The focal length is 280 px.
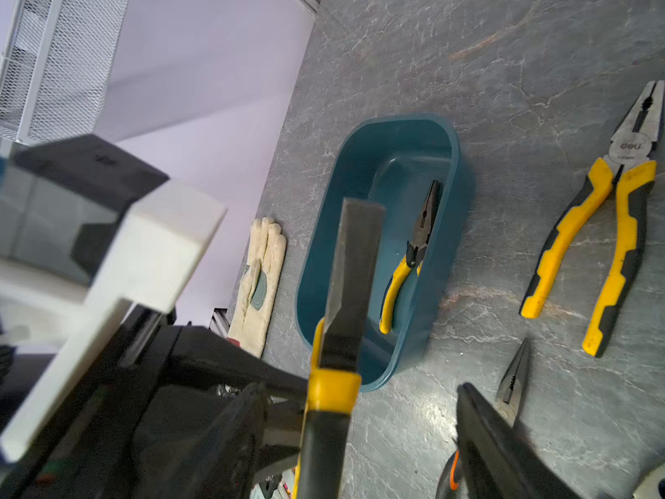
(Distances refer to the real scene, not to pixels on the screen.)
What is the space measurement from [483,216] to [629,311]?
0.396 feet

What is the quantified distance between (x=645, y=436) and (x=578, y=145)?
0.19 metres

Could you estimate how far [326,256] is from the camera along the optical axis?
348 millimetres

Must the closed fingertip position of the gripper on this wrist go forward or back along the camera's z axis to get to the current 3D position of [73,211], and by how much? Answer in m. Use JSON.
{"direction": "back", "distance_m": 0.022}

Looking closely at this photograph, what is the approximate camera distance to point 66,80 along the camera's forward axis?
0.38m

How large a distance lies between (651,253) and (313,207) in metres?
0.40

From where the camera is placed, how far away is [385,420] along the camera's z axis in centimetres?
29.9

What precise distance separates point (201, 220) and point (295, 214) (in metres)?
0.44

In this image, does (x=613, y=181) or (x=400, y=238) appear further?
(x=400, y=238)

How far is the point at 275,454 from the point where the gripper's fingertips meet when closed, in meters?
0.06

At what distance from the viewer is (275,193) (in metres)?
0.60

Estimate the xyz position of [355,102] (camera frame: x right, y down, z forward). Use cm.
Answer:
(3.8, -21.8, 44.0)

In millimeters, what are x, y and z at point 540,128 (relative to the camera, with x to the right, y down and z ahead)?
(182, -99, 227)

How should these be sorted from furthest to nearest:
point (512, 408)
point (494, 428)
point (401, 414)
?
point (401, 414), point (512, 408), point (494, 428)

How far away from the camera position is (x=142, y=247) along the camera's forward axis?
0.08 meters

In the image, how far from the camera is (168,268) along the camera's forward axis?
0.255 feet

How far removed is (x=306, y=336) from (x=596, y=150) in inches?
12.09

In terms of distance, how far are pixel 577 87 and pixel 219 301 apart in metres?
0.76

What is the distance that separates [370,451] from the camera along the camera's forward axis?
1.009ft

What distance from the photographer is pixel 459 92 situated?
29.5 cm

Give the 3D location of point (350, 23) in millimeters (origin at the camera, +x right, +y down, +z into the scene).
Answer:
(34, -377, 489)

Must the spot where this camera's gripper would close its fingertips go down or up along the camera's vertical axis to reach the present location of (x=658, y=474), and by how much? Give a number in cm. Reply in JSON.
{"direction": "down", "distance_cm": 6.8}

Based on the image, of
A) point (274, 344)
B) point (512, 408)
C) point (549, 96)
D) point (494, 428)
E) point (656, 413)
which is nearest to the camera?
point (494, 428)

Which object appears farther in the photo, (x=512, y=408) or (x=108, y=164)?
(x=512, y=408)

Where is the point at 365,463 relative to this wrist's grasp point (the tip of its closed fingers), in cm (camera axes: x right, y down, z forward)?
(2.8, 17.0, 21.4)

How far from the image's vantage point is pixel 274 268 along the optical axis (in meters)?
0.52

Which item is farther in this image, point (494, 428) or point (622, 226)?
point (622, 226)
